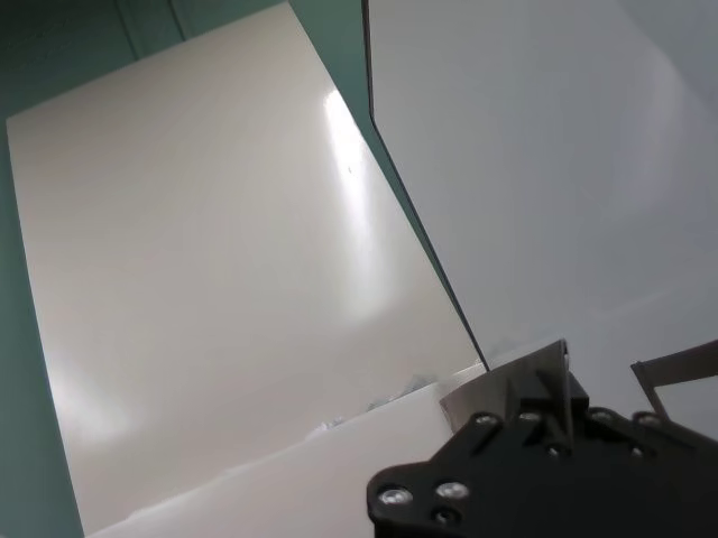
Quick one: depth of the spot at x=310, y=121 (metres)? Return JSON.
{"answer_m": 1.574}

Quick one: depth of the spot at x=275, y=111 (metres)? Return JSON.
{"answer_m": 1.604}

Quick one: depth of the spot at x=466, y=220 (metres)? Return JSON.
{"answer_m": 0.791}

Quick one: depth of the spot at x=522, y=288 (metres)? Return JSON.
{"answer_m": 0.726}

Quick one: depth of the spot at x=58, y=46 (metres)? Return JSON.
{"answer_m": 1.827}

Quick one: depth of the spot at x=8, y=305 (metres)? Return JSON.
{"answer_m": 1.578}

